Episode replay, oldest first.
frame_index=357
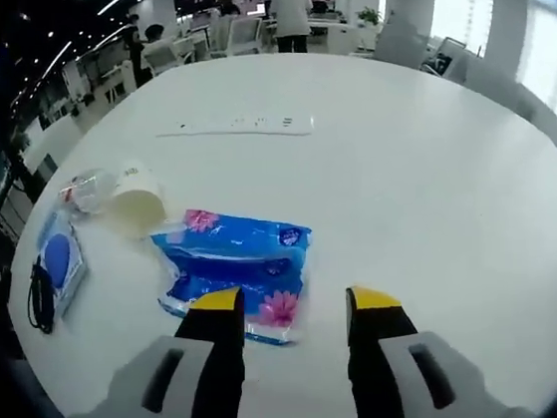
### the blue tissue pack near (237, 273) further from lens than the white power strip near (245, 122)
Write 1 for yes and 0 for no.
0

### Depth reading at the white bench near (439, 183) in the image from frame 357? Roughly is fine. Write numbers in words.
Two hundred seventeen millimetres.

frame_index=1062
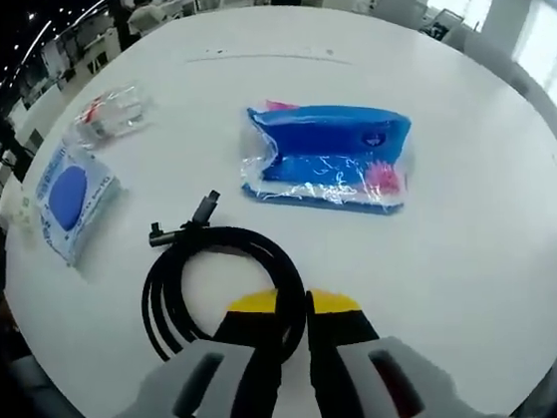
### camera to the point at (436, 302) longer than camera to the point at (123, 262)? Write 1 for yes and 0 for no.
0

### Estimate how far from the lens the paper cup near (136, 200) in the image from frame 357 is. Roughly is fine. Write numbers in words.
One hundred seventy-seven millimetres.

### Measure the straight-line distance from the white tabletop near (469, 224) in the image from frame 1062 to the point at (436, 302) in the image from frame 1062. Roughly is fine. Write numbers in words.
Seventy-six millimetres.

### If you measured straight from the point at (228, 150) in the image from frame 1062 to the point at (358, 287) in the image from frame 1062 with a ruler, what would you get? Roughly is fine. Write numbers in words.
One hundred thirty-three millimetres.

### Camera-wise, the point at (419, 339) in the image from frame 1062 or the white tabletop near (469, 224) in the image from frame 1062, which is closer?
The point at (419, 339) in the image from frame 1062.

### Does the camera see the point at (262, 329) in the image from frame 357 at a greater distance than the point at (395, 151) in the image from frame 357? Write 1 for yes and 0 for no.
0

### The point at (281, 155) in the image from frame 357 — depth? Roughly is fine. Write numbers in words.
Two hundred sixty-six millimetres.

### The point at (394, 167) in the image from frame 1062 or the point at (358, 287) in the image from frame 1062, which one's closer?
The point at (358, 287) in the image from frame 1062.

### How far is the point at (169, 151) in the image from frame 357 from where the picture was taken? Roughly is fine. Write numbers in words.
Three hundred two millimetres.

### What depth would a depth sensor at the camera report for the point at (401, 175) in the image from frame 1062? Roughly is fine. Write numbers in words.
One hundred thirty-five millimetres.

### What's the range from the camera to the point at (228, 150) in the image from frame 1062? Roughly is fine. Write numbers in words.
One hundred fifty-seven millimetres.

